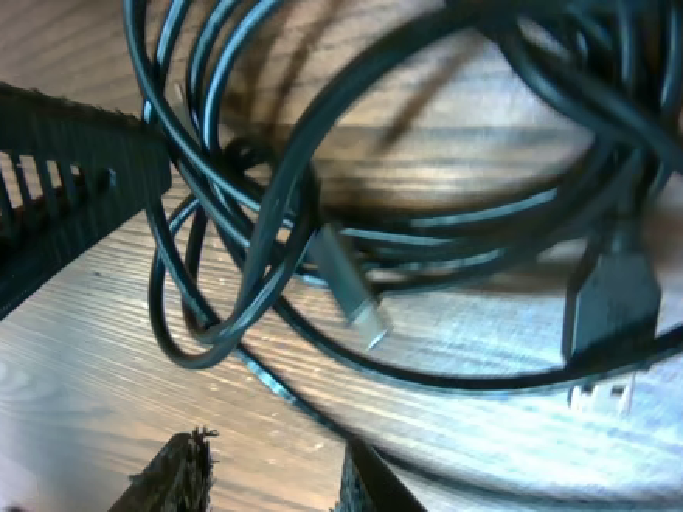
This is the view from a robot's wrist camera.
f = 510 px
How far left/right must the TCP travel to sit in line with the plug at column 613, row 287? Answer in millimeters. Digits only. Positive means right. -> 69
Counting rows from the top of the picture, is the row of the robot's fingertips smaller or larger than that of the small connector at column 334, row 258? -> larger
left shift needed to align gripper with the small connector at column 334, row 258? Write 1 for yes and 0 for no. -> 0
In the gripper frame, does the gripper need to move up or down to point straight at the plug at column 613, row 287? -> up
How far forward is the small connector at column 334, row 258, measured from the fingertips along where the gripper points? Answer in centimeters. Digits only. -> 5.3
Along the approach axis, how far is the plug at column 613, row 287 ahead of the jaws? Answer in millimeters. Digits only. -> 22
